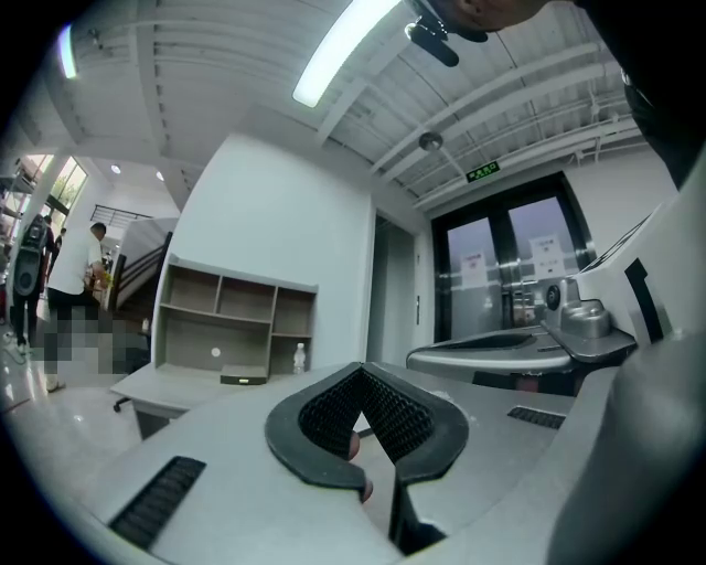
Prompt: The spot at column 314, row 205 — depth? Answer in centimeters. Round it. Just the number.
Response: 123

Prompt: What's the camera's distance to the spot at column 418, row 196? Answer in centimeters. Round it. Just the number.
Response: 219

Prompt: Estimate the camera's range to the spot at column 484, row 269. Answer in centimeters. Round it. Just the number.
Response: 171

